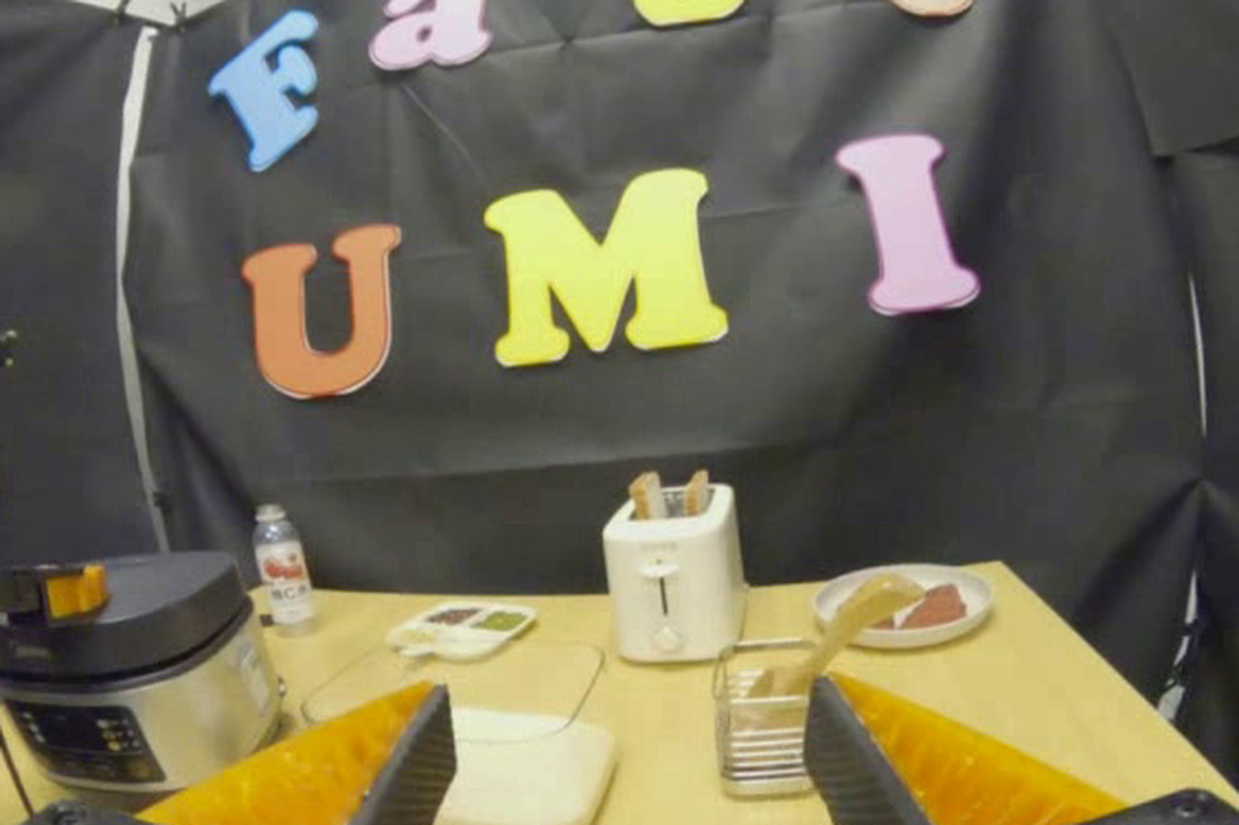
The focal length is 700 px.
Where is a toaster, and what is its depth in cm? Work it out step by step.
Position in the image: (672, 558)
Opposite edges: (609, 582), (742, 568)
Size in pixels = √((742 − 609)² + (582 − 568)²) = 134 px
Real size ≈ 13.6 cm
Depth = focal length × real size / size in pixels = 700 × 13.6 / 134 = 71.0 cm
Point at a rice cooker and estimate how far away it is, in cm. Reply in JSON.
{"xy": [137, 683], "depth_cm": 38.3}
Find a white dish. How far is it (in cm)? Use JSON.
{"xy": [898, 635], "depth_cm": 63.7}
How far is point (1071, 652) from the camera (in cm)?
53.7
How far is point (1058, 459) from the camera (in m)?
0.880
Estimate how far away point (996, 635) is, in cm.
61.7
